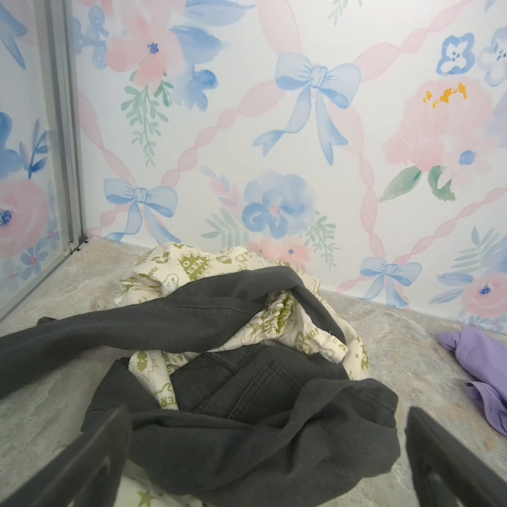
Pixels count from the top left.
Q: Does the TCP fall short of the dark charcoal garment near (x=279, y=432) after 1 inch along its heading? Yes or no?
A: Yes.
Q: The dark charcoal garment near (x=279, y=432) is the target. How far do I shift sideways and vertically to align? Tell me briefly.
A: Slide 0.5 inches right and 4.9 inches down.
